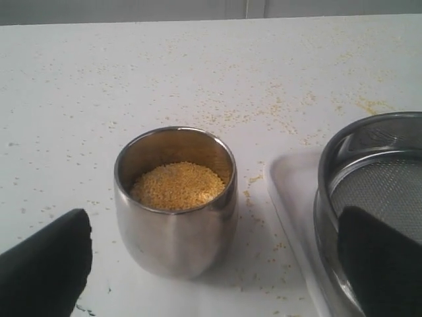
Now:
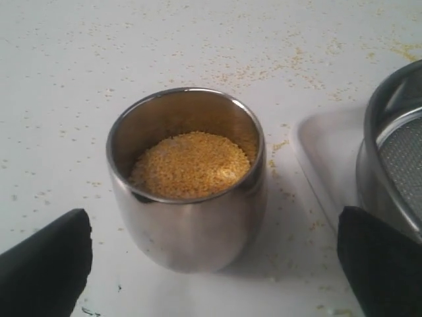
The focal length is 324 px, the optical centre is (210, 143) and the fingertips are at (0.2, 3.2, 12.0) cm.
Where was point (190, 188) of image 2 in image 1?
[176, 206]
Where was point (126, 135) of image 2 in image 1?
[129, 160]
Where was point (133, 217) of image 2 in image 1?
[129, 225]
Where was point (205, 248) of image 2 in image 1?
[184, 254]
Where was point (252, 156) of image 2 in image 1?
[227, 183]
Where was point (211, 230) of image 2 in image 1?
[189, 239]
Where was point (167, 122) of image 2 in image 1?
[162, 153]
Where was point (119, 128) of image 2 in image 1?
[125, 154]
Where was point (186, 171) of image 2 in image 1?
[174, 193]
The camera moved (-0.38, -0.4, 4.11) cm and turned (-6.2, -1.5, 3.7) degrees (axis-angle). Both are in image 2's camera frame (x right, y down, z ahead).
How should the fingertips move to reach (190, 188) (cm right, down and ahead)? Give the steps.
Same point in image 1: (176, 206)
Lens distortion: small
Corrected for the turn = (176, 206) rotated by (6.2, 1.5, -3.7) degrees = (188, 172)
Parallax in y = 172 - 188 = -16 px
Pixels from centre = 172 - 143 = 29 px
Depth = (focal length * move down - pixels from centre * move ahead) / parallax = (324 * (-0.4) - 29 * 4.11) / (-16) = (-129.6 - 119.19) / (-16) = -248.79 / (-16) = 15.5 cm
Right of the camera = (x - centre x) * depth / focal length = (190 - 210) * 15.5 / 324 = -1.0 cm
Down from the camera = (y - centre y) * depth / focal length = (188 - 143) * 15.5 / 324 = 2.2 cm
Offset = (right, down, depth) - fingertips = (-1.0, 2.2, 15.5) - (0.2, 3.2, 12.0) = (-1.2, -1.0, 3.5) cm
If I closed now, would that point be between the fingertips? no
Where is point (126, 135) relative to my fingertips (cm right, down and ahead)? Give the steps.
Same point in image 1: (129, 160)
Lens distortion: small
Corrected for the turn = (129, 160) rotated by (6.2, 1.5, -3.7) degrees = (138, 130)
Parallax in x = 138 - 126 = 12 px
Pixels from centre = 138 - 210 = -72 px
Depth = (focal length * move right - pixels from centre * move ahead) / parallax = (324 * (-0.38) - (-72) * 4.11) / 12 = (-123.12 - (-295.92)) / 12 = 172.8 / 12 = 14.4 cm
Right of the camera = (x - centre x) * depth / focal length = (126 - 210) * 14.4 / 324 = -3.7 cm
Down from the camera = (y - centre y) * depth / focal length = (135 - 143) * 14.4 / 324 = -0.4 cm
Offset = (right, down, depth) - fingertips = (-3.7, -0.4, 14.4) - (0.2, 3.2, 12.0) = (-3.9, -3.6, 2.4) cm
If I closed now, would that point be between the fingertips? no
